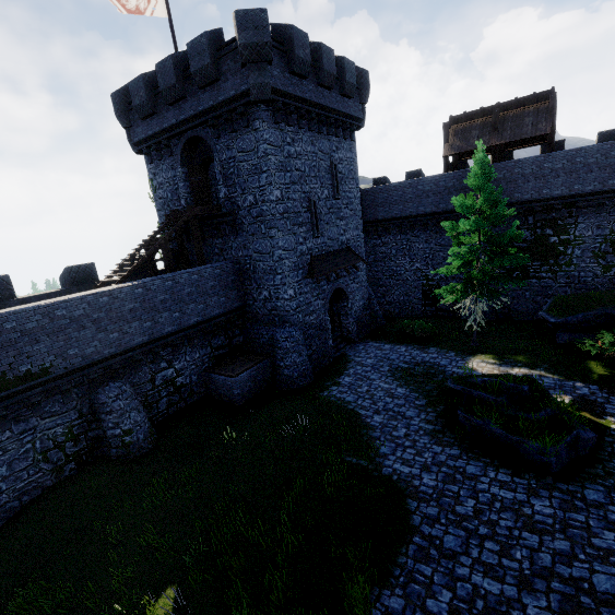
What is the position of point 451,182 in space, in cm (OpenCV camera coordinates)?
(997, -861, 2528)

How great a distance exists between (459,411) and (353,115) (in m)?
18.6

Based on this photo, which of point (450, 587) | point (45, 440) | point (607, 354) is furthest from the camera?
point (607, 354)

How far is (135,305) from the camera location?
47.5ft

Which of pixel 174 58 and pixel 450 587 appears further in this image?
pixel 174 58

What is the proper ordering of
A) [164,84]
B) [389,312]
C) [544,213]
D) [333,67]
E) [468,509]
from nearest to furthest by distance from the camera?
1. [468,509]
2. [164,84]
3. [333,67]
4. [544,213]
5. [389,312]

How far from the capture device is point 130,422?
44.8 feet

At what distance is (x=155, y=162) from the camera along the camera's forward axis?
21.2 meters

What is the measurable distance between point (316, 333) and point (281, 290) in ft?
11.9

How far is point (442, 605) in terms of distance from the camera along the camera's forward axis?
23.4ft

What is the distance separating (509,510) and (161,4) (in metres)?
25.8

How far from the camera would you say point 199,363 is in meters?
17.9

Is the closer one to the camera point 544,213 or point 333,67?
point 333,67

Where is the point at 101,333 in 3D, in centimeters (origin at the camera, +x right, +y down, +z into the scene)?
(-812, 104, 1330)

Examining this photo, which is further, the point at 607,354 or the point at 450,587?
the point at 607,354

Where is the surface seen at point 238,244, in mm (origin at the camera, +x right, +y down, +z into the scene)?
(-3822, -3449, 19221)

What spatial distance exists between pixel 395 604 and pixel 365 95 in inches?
1005

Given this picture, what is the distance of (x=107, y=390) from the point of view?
13.5 meters

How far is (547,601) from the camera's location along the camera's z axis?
22.5 ft

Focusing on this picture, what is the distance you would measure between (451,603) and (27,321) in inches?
562

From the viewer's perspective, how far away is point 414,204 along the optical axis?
2697cm

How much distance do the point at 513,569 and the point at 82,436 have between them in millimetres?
14521

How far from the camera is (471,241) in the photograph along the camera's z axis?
64.1 feet
